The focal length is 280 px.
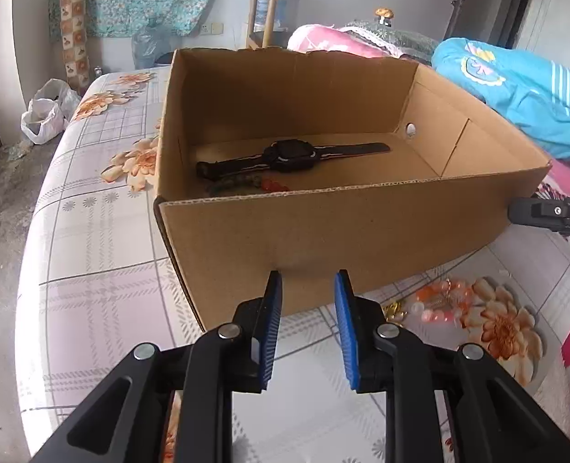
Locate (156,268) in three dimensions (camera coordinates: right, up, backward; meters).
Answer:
(-0.097, -0.029, -0.195)

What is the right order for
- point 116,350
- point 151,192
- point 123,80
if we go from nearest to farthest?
point 116,350 → point 151,192 → point 123,80

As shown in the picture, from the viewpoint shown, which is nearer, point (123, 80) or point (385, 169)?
point (385, 169)

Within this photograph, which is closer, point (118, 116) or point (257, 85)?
point (257, 85)

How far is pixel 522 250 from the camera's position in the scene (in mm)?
237

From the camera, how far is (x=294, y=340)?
17.3cm

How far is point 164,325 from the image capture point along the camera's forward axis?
0.549 feet

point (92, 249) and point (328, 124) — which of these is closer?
point (92, 249)

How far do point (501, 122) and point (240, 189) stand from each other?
0.905 ft

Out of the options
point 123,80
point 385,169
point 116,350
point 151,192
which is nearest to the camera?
point 116,350

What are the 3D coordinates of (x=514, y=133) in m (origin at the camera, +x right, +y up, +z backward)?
(0.227, 0.094, -0.196)

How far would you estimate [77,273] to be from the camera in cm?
17.5

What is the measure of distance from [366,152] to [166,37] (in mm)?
1824

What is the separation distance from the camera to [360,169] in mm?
296

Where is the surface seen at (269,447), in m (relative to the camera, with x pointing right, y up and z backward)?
(-0.012, -0.124, -0.126)

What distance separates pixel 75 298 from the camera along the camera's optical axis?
16.2 cm

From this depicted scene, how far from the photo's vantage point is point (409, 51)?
26.41 inches

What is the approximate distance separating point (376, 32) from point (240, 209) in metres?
0.886

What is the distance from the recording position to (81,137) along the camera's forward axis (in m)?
0.291

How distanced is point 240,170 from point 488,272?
26.7 centimetres

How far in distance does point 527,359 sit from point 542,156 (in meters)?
0.189

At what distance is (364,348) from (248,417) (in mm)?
106

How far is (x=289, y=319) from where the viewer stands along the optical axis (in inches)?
7.20
